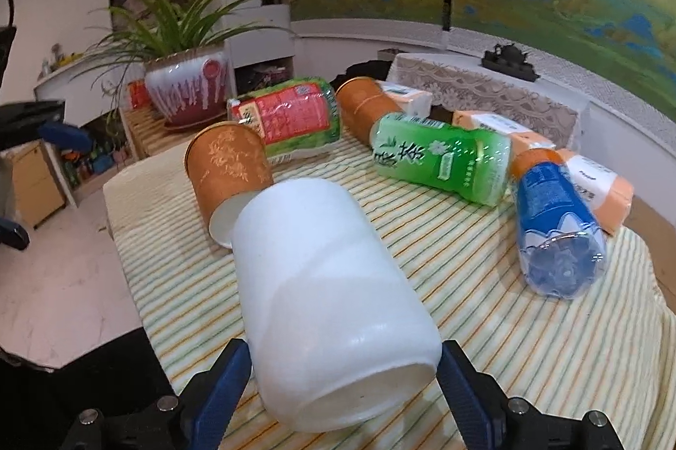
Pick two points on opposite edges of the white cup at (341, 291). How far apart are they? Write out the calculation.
Real size ~ 6.3 cm
Endpoints: (246, 339), (396, 264)
Size in pixels = sqrt((396 - 246)**2 + (339 - 264)**2) = 168 px
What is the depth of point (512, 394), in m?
0.13
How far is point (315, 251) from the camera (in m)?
0.11
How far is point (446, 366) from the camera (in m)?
0.10
